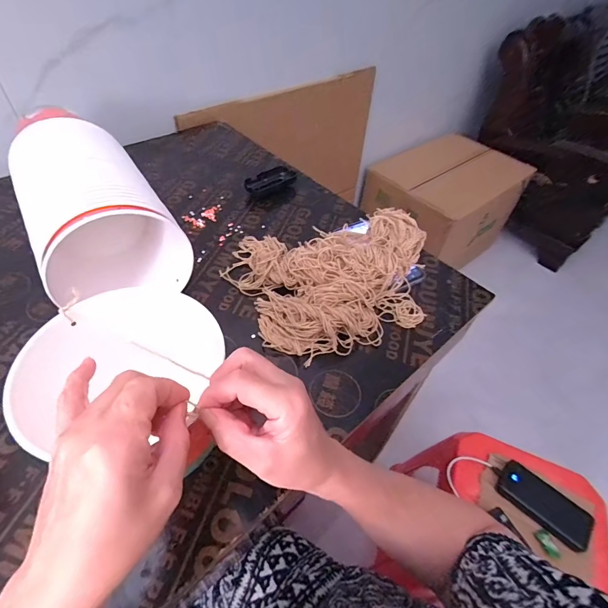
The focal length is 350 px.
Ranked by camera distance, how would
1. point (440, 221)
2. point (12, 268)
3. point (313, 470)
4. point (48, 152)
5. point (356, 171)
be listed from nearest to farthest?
1. point (313, 470)
2. point (48, 152)
3. point (12, 268)
4. point (440, 221)
5. point (356, 171)

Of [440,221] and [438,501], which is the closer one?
[438,501]

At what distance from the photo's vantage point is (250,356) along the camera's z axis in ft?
0.885

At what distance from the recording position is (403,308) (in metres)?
0.520

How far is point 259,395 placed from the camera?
245 millimetres

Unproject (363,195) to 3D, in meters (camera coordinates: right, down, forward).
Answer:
(0.288, -0.524, 1.680)

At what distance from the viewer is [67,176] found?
462mm

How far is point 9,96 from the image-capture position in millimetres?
662

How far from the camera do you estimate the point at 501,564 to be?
27.4cm

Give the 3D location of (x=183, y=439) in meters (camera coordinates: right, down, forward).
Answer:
(-0.077, 0.087, 0.224)

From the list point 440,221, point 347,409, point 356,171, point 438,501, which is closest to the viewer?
point 438,501

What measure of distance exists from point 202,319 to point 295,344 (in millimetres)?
157

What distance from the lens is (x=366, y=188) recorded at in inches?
65.25

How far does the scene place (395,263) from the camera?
51.7 centimetres

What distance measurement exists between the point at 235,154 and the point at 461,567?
2.686ft

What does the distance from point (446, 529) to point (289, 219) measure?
1.748ft

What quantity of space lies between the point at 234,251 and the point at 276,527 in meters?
0.425

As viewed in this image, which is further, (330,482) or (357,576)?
(357,576)

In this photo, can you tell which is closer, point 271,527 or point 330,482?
point 330,482

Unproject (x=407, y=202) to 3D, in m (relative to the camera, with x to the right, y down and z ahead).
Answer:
(0.433, -0.424, 1.452)

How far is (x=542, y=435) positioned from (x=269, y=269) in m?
1.812

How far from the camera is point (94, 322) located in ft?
1.053

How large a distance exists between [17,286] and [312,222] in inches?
18.97
